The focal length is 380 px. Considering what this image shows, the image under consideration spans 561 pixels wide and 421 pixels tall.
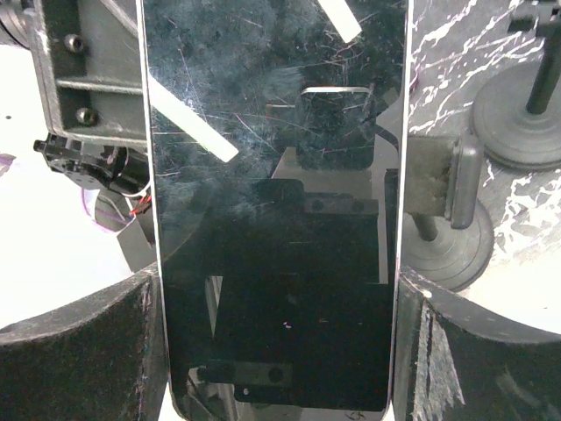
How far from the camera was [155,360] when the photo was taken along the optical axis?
0.365ft

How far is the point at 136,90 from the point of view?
0.162m

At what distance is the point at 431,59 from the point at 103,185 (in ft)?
1.336

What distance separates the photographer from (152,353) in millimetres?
109

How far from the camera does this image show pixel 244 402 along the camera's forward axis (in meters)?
0.115

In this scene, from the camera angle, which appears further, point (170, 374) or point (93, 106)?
point (93, 106)

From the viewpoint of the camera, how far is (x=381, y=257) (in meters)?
0.102

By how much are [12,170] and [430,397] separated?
0.817m

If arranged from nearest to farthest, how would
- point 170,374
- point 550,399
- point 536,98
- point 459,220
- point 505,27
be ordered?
point 550,399 < point 170,374 < point 459,220 < point 536,98 < point 505,27

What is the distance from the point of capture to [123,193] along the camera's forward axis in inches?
20.54

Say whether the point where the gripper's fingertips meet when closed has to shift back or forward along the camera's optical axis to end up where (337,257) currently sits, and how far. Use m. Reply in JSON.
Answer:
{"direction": "back", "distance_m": 0.046}

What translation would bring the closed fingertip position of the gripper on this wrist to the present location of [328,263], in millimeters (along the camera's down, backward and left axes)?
(-5, 46, -13)

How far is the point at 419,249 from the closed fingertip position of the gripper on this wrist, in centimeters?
23.5

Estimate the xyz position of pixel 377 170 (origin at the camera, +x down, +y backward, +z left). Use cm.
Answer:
(-1.0, -9.7, -2.5)

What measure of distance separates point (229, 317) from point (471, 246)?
0.939 ft

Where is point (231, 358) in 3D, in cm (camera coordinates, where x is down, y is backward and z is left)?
(4.4, -11.3, 1.4)

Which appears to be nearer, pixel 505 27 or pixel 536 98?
pixel 536 98

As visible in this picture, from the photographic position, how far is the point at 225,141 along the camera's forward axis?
0.328ft

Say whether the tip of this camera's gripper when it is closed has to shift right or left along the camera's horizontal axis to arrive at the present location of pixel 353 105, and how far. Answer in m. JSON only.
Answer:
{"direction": "right", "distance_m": 0.018}

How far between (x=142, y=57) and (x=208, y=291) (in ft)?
0.215

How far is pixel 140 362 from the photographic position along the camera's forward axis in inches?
4.00

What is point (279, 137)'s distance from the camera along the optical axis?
98 millimetres

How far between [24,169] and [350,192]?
0.757 meters

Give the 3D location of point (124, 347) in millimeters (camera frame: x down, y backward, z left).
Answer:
(33, -92, 37)

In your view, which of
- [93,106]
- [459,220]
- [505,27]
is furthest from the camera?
[505,27]

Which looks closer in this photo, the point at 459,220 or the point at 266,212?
the point at 266,212

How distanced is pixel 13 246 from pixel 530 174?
29.02 inches
